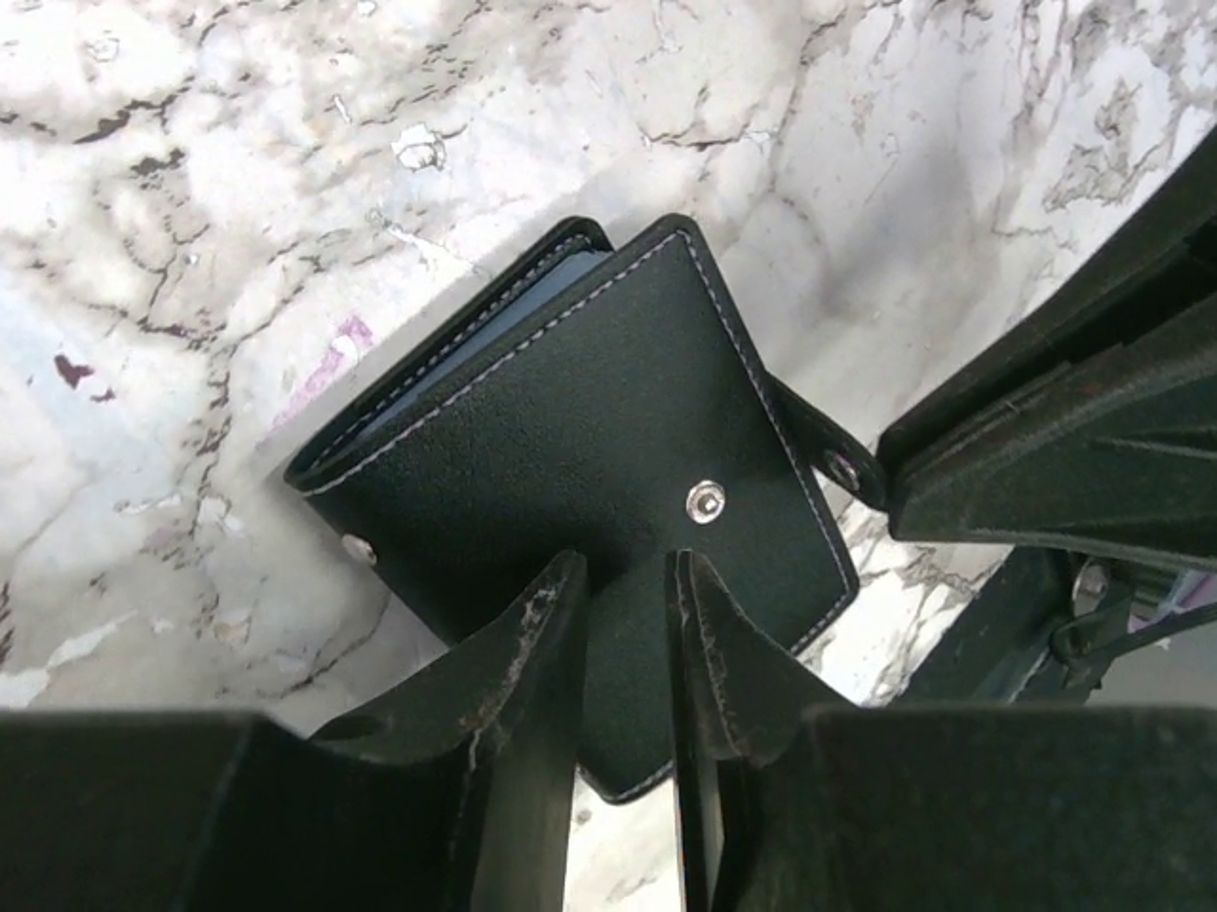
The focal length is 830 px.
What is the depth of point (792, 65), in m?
0.19
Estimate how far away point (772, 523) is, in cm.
17.6
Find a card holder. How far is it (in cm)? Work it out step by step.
Location: (588, 428)
Opposite edges: (449, 641), (757, 361)
Span in the image = √((757 - 449)² + (641 - 361)²) = 416 px
Physical span ≈ 7.8 cm
Depth = focal length · physical span / span in the image = 830 · 7.8 / 416 = 15.6 cm
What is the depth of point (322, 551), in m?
0.14
